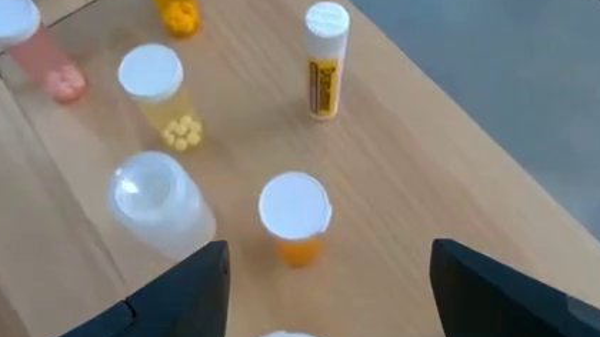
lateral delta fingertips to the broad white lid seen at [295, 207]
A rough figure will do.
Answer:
left by 1 cm
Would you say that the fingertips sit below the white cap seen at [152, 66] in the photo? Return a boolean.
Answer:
true
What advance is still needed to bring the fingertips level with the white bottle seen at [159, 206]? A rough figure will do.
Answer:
about 7 cm
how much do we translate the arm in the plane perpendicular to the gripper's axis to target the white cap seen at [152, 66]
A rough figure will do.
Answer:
left by 7 cm, then up by 3 cm
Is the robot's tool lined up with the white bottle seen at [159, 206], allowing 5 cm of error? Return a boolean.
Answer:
false
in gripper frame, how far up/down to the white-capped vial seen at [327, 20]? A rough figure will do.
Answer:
up by 5 cm
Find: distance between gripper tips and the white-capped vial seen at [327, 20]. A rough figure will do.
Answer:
about 12 cm
